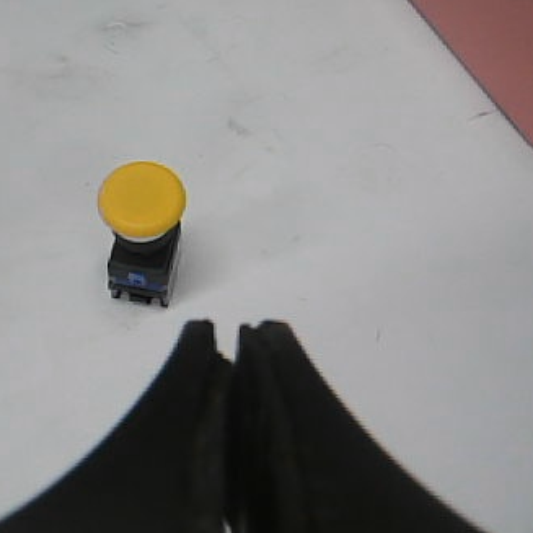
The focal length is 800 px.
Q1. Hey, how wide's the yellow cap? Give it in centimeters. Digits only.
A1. 3.7

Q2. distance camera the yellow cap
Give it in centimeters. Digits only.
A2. 34.4

